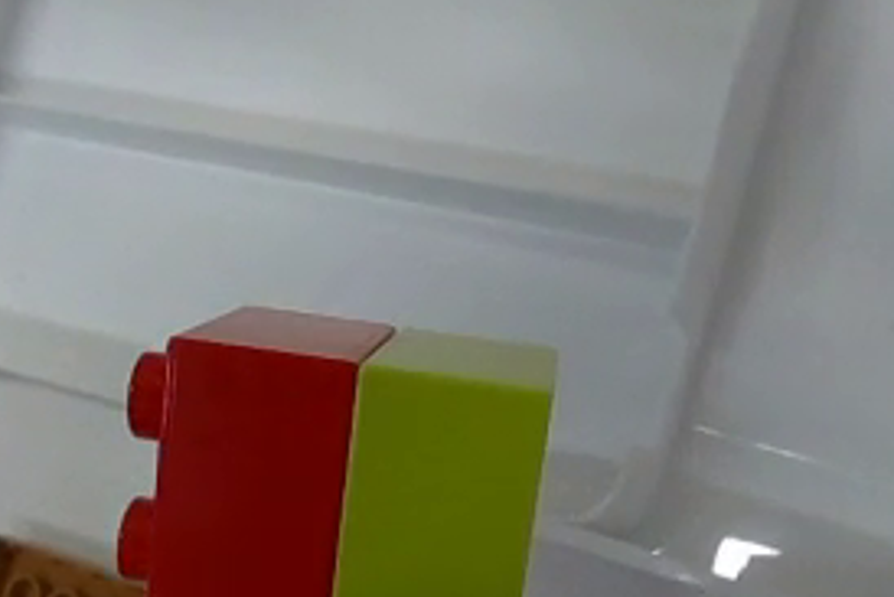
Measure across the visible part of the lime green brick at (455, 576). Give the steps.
True span ≈ 1.8 cm
Opposite edges: (342, 561), (523, 585)
Apparent span = √((523 - 342)² + (585 - 561)²) = 183 px
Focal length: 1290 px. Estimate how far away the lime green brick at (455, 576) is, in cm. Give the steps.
Distance = focal length · true span / apparent span = 1290 · 1.8 / 183 = 12.7 cm
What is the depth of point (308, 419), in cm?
12.7
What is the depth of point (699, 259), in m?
0.324
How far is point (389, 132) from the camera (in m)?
0.374
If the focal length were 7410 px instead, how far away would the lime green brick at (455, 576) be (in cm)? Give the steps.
Distance = focal length · true span / apparent span = 7410 · 1.8 / 183 = 72.9 cm
